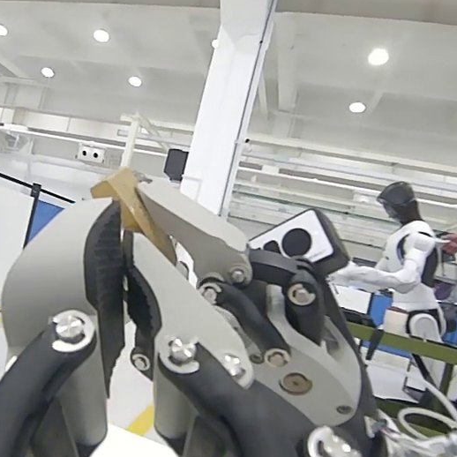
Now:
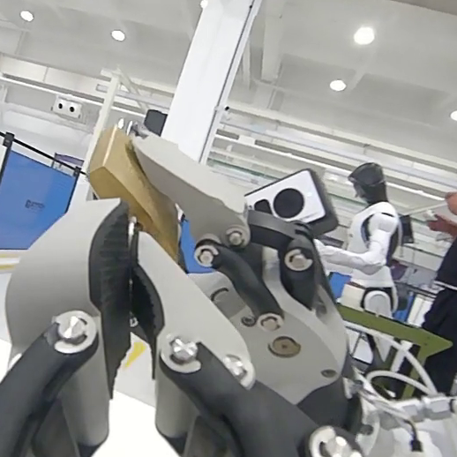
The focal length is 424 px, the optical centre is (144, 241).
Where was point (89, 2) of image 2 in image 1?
[105, 53]
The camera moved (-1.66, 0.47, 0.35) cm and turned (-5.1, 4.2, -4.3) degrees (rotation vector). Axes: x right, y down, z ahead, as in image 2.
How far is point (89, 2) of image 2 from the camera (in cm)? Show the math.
Match in image 1: (105, 53)
Lens distortion: small
Corrected for the turn = (105, 53) rotated by (5.1, -4.2, 4.3) degrees = (87, 0)
Parallax in x = 87 − 89 = -2 px, too small to triangulate
Estimated depth ≈ 622.2 cm
